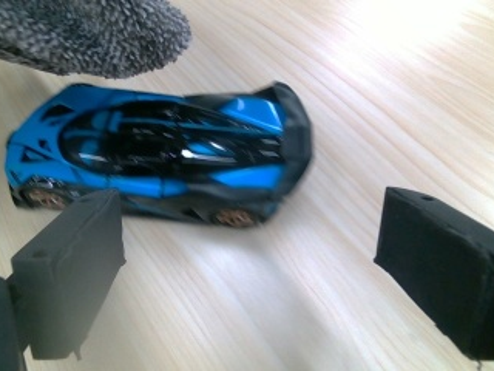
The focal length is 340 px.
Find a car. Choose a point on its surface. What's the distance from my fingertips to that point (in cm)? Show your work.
Where the fingertips would meet: pixel (246, 204), depth: about 11.2 cm
Car: pixel (201, 156), depth: about 14.8 cm
Ahead = object depth - fingertip depth = 14.8 - 11.2 = 3.6 cm
Right of the fingertips: about -1.7 cm
Down from the fingertips: about -1.9 cm
Total distance = sqrt(ahead^2 + right^2 + down^2) = sqrt(3.6^2 + (-1.7)^2 + (-1.9)^2) = 4.4 cm
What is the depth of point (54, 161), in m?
0.15
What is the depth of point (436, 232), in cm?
7.0
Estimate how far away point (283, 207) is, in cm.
16.8
